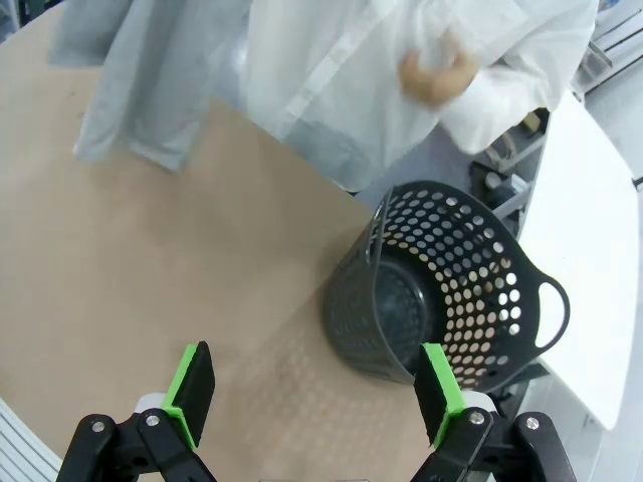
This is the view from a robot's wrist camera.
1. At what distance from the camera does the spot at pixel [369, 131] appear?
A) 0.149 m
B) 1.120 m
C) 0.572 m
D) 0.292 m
C
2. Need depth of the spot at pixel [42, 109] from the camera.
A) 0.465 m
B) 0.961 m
A
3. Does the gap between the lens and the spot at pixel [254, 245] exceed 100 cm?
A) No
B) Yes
A
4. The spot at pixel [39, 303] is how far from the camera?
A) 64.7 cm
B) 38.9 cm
B
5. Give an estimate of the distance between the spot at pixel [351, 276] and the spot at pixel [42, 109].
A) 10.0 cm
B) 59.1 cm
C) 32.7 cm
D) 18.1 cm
B
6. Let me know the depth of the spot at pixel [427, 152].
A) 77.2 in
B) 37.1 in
A
